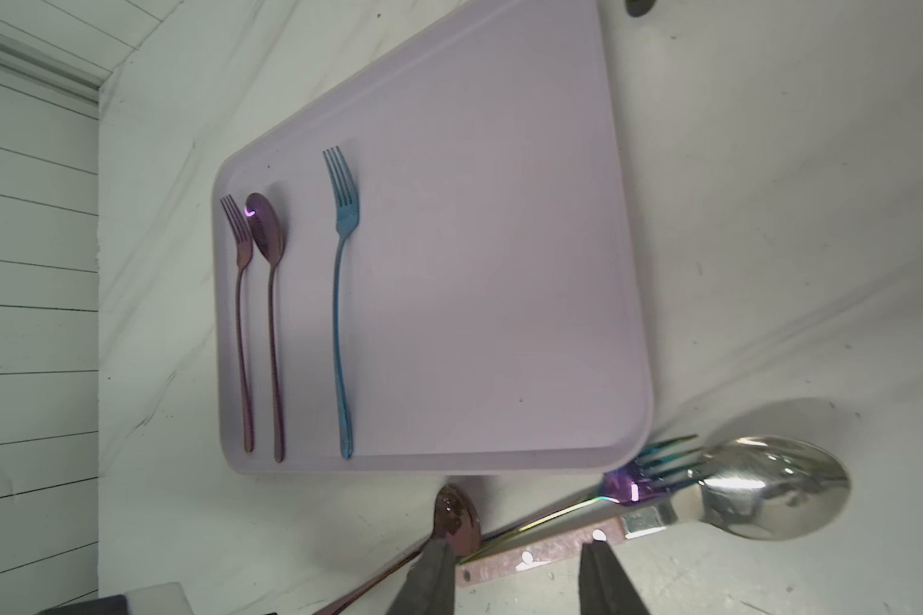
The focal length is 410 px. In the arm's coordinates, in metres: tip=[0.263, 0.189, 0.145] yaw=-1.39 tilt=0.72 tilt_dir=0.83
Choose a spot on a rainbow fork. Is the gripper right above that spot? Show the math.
Rainbow fork: pixel (624, 485)
Spot straight below the gripper: (640, 459)
Error right in the picture: about -0.008 m
Error up in the picture: about -0.013 m
Picture right, in the arm's axes = (cos(yaw), sin(yaw)) = (cos(-1.39), sin(-1.39)) = (0.180, -0.984)
Picture up, in the arm's axes = (-sin(yaw), cos(yaw)) = (0.984, 0.180)
Move = error right * picture right + error up * picture up = -0.008 * (0.180, -0.984) + (-0.013) * (0.984, 0.180) = (-0.014, 0.006) m
New position = tip + move = (0.263, 0.189) + (-0.014, 0.006) = (0.249, 0.195) m
Length of the move = sqrt((-0.014)^2 + 0.006^2) = 0.015 m
Lined up (within 0.02 m)? 0.015 < 0.02, so yes
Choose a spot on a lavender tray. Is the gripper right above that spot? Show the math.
Lavender tray: pixel (486, 249)
Spot straight below the gripper: (640, 459)
Error right in the picture: about -0.091 m
Error up in the picture: about 0.111 m
Picture right, in the arm's axes = (cos(yaw), sin(yaw)) = (cos(-1.39), sin(-1.39)) = (0.180, -0.984)
Picture up, in the arm's axes = (-sin(yaw), cos(yaw)) = (0.984, 0.180)
Move = error right * picture right + error up * picture up = -0.091 * (0.180, -0.984) + 0.111 * (0.984, 0.180) = (0.093, 0.110) m
New position = tip + move = (0.263, 0.189) + (0.093, 0.110) = (0.356, 0.299) m
Length of the move = sqrt(0.093^2 + 0.110^2) = 0.144 m
Lined up (within 0.02 m)? 0.144 >= 0.02, so no
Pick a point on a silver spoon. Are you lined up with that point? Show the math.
Silver spoon: pixel (769, 486)
Spot straight below the gripper: (640, 459)
Error right in the picture: about 0.055 m
Error up in the picture: about -0.001 m
Picture right, in the arm's axes = (cos(yaw), sin(yaw)) = (cos(-1.39), sin(-1.39)) = (0.180, -0.984)
Picture up, in the arm's axes = (-sin(yaw), cos(yaw)) = (0.984, 0.180)
Move = error right * picture right + error up * picture up = 0.055 * (0.180, -0.984) + (-0.001) * (0.984, 0.180) = (0.009, -0.054) m
New position = tip + move = (0.263, 0.189) + (0.009, -0.054) = (0.272, 0.135) m
Length of the move = sqrt(0.009^2 + (-0.054)^2) = 0.055 m
Lined up (within 0.02 m)? 0.055 >= 0.02, so no
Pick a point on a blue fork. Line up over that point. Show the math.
Blue fork: pixel (346, 217)
Spot straight below the gripper: (640, 459)
Error right in the picture: about -0.220 m
Error up in the picture: about 0.150 m
Picture right, in the arm's axes = (cos(yaw), sin(yaw)) = (cos(-1.39), sin(-1.39)) = (0.180, -0.984)
Picture up, in the arm's axes = (-sin(yaw), cos(yaw)) = (0.984, 0.180)
Move = error right * picture right + error up * picture up = -0.220 * (0.180, -0.984) + 0.150 * (0.984, 0.180) = (0.108, 0.243) m
New position = tip + move = (0.263, 0.189) + (0.108, 0.243) = (0.371, 0.432) m
Length of the move = sqrt(0.108^2 + 0.243^2) = 0.266 m
Lined up already (within 0.02 m)? 0.266 >= 0.02, so no
